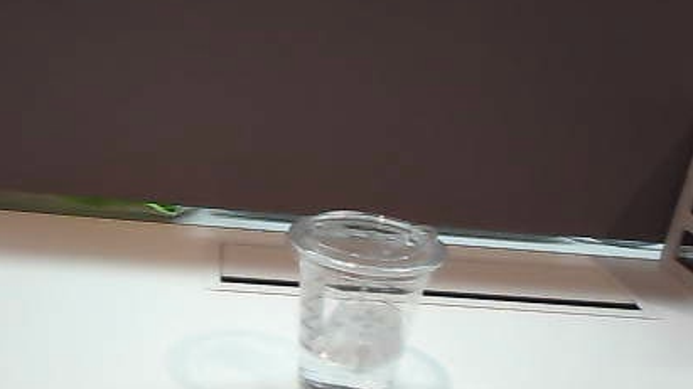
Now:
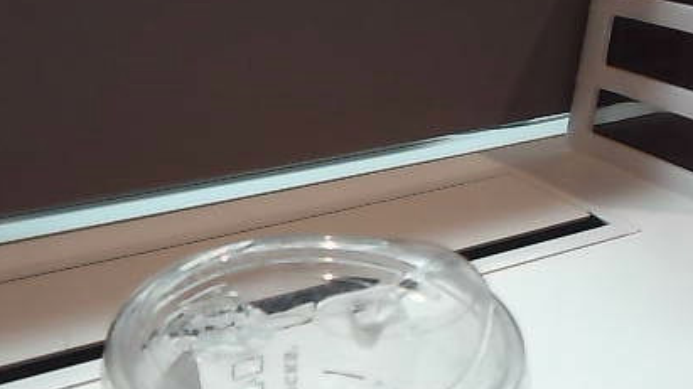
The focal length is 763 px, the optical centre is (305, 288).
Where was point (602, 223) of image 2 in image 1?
[637, 308]
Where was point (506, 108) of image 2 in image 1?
[612, 227]
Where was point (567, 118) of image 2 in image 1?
[661, 248]
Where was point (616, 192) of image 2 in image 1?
[668, 299]
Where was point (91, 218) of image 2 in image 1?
hidden
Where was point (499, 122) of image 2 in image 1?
[606, 236]
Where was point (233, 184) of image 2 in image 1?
hidden
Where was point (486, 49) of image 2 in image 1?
[598, 183]
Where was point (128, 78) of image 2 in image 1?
[354, 152]
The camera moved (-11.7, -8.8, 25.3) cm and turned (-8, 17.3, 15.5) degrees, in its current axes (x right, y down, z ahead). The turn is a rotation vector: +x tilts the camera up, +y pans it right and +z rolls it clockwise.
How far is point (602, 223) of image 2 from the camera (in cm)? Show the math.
Match in image 1: (637, 308)
Lens distortion: small
Without the rotation = (637, 308) rotated by (8, -17.3, -15.5) degrees = (373, 150)
Shift in x = 373 − 602 = -229 px
Pixels from centre = 373 − 305 = 68 px
Depth = (focal length × move right − pixels from centre × move ahead) ÷ shift = (763 × (-11.7) − 68 × 25.3) ÷ (-229) = (-8927.1 − 1720.4) ÷ (-229) = -10647.5 ÷ (-229) = 46.5 cm
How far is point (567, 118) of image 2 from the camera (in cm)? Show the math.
Match in image 1: (661, 248)
Lens distortion: small
Without the rotation = (661, 248) rotated by (8, -17.3, -15.5) degrees = (380, 89)
Shift in x = 380 − 567 = -187 px
Pixels from centre = 380 − 305 = 75 px
Depth = (focal length × move right − pixels from centre × move ahead) ÷ shift = (763 × (-11.7) − 75 × 25.3) ÷ (-187) = (-8927.1 − 1897.5) ÷ (-187) = -10824.6 ÷ (-187) = 57.9 cm
